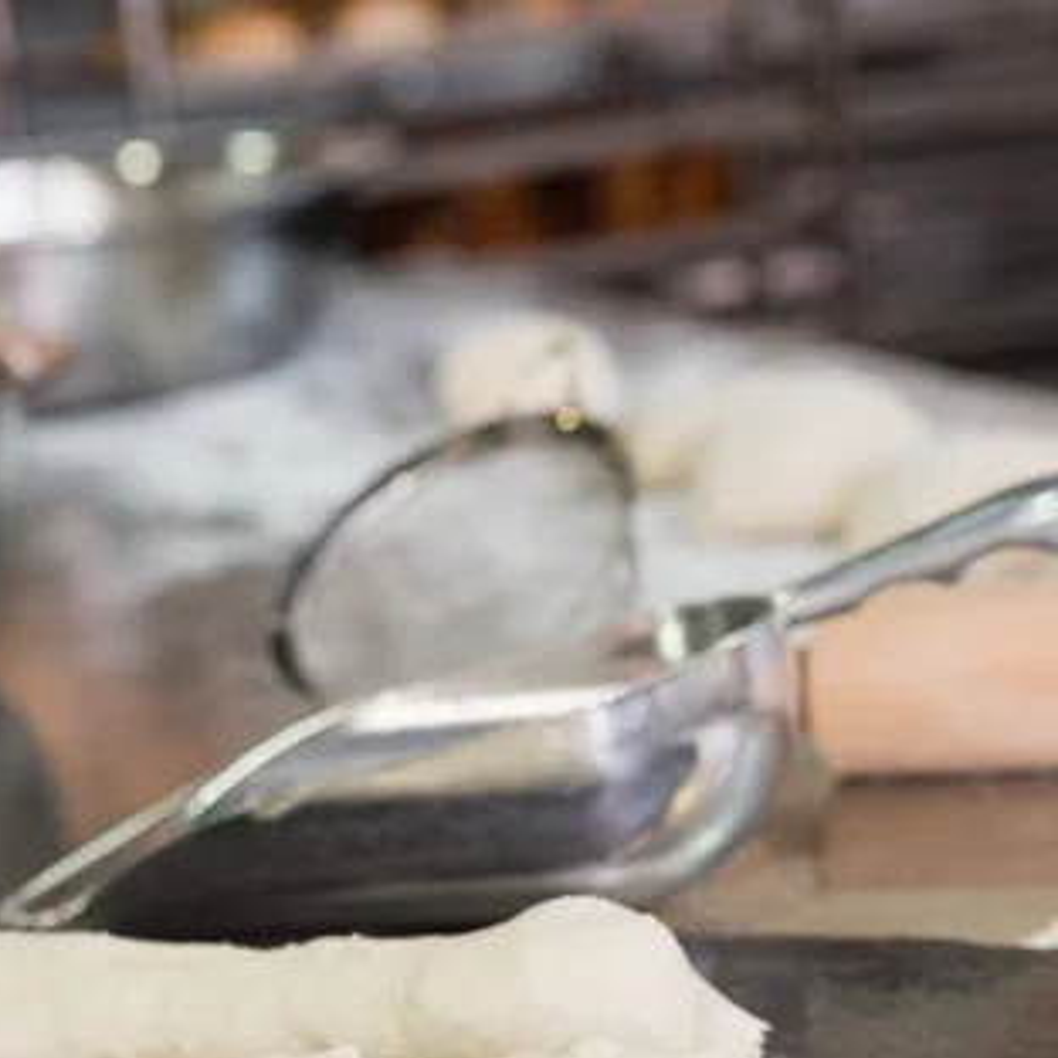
how far is the surface at x=601, y=785 from the dough ball in background at x=798, y=449 in real life
(in m) Tell me briefly.
Answer:
Just about 0.41 metres.
In this picture, how far from the camera is the dough ball in background at x=798, y=449? (in m) Tell me briefly.
Answer:
Maybe 1.68 metres.
Is the surface at x=601, y=785 set back farther from the camera than the surface at x=184, y=303?
Answer:
no
How far from the surface at x=184, y=303 is the surface at x=130, y=985? (in m) Tell me briefly.
Answer:
0.94 metres
0.6 metres: is the surface at x=130, y=985 farther than that from the camera?
Answer:
yes
Give the depth of the surface at x=591, y=951 relative to the camera. (in m) Tell me briefly.
Answer:
Around 1.16 metres.
